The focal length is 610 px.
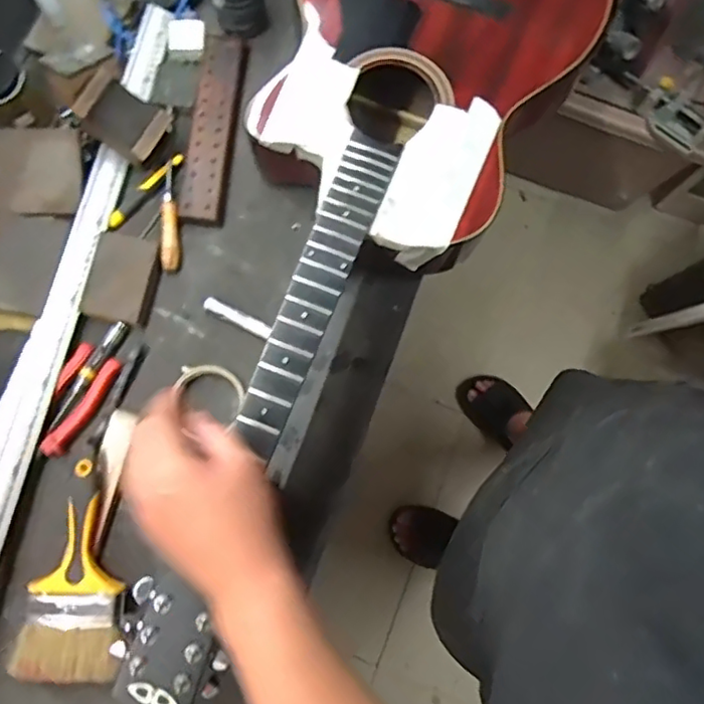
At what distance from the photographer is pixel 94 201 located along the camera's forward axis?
736mm

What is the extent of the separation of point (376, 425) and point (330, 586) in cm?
38.7

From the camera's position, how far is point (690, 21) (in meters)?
1.196

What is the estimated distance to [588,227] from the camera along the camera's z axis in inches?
62.55

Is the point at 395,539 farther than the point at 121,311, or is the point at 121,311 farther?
the point at 395,539

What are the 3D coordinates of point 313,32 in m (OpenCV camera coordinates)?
(-0.042, -0.349, 0.667)

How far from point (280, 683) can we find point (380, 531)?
3.606 ft

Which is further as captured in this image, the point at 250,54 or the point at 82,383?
the point at 250,54

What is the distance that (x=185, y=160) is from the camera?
0.750m

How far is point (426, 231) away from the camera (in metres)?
0.634

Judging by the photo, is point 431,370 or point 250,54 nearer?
point 250,54

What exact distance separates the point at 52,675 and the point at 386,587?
0.915 m

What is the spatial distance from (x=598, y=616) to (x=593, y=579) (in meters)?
0.022

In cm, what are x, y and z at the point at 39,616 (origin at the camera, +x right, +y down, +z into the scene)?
(-32.8, 27.7, 64.1)

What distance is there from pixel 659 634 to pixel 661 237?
5.175 ft

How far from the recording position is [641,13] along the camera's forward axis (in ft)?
4.021

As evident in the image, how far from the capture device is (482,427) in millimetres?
1454

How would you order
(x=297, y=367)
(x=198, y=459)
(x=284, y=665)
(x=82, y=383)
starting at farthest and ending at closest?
(x=82, y=383)
(x=297, y=367)
(x=198, y=459)
(x=284, y=665)

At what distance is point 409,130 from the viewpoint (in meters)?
0.768

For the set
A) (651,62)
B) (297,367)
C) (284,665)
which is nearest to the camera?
(284,665)

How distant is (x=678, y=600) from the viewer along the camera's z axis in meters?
0.226

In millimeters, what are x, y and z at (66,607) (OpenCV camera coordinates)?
(-298, 267, 638)

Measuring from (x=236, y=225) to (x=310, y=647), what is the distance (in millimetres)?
506
